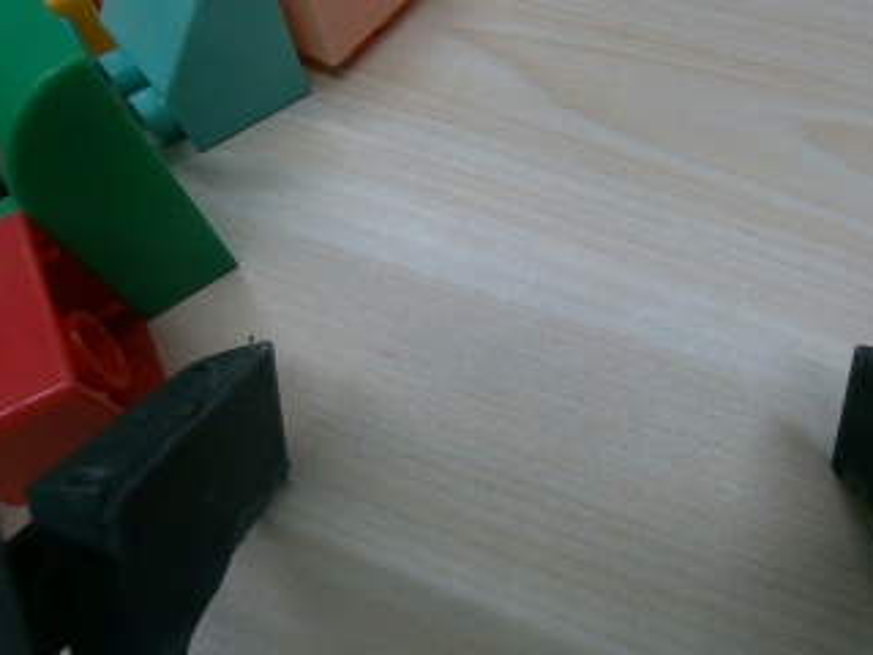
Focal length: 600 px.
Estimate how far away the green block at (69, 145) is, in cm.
8.0
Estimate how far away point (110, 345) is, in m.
0.089
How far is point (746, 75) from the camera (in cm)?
14.1
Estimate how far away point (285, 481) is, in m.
0.097
